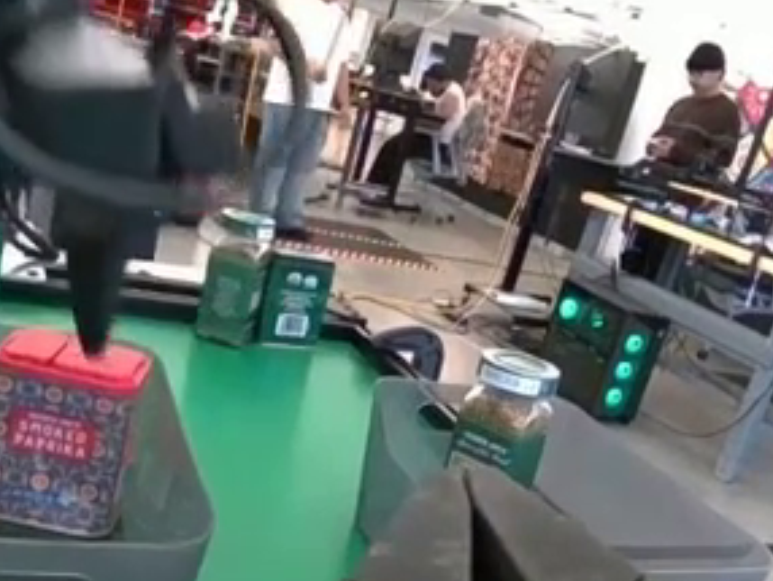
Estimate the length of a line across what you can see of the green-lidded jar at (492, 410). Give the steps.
True span ≈ 5.0 cm
Edge pixels: (460, 403), (547, 424)
Span in the image = √((547 − 460)² + (424 − 403)²) = 89 px
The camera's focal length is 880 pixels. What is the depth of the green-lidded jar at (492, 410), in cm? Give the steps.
Depth = focal length × true span / span in the image = 880 × 5.0 / 89 = 49.4 cm
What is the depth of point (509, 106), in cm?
457.8
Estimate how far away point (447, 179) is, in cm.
468.5
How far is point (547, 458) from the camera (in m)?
0.56
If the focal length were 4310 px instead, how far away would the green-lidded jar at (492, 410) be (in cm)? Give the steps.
Depth = focal length × true span / span in the image = 4310 × 5.0 / 89 = 242.1 cm
